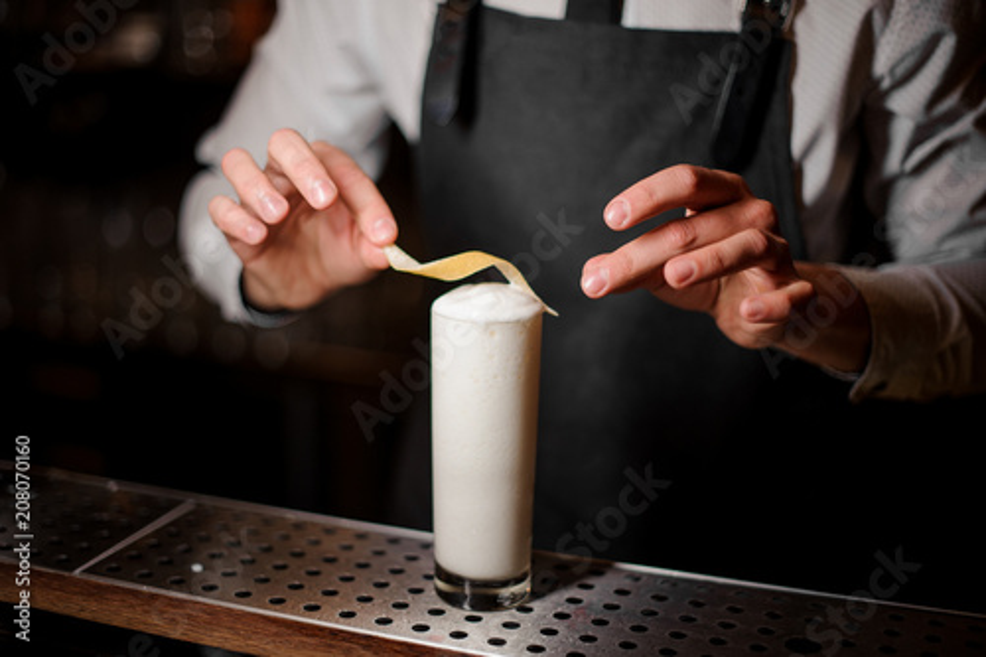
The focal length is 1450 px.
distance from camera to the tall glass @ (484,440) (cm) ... 71.1
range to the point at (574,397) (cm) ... 99.4
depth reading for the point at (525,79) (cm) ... 95.8
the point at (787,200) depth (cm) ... 92.8
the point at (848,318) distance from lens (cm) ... 88.0
